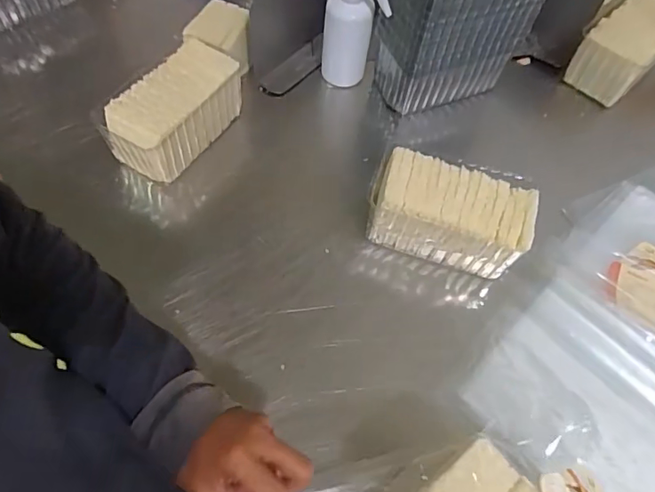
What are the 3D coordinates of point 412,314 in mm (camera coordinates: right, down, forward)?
(113, 91, 660)

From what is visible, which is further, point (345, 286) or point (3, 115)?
point (3, 115)

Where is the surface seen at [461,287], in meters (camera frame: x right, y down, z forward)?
(0.182, 0.057, 0.680)

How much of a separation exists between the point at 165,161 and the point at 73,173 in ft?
0.56

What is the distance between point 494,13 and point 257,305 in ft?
1.69

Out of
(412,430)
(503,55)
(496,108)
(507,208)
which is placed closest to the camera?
(412,430)

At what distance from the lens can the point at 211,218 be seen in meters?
0.72

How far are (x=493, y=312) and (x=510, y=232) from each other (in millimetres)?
111

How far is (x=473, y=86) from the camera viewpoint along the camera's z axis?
0.84m

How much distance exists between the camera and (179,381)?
391mm

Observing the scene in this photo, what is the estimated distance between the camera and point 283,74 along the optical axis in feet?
2.79

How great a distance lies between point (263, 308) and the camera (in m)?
0.64

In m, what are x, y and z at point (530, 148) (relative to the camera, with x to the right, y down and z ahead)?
(0.330, -0.159, 0.824)

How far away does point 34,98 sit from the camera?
2.852ft

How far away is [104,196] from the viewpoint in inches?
28.35

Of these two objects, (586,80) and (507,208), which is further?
(586,80)

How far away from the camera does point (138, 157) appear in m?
0.65

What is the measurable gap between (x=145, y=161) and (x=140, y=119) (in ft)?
0.19

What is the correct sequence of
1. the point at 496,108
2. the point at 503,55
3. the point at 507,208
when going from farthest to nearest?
1. the point at 496,108
2. the point at 503,55
3. the point at 507,208

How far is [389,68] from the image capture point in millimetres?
849

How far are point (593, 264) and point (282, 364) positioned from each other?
0.43 m

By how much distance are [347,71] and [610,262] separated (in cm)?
49.5

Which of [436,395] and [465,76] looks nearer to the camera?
[436,395]
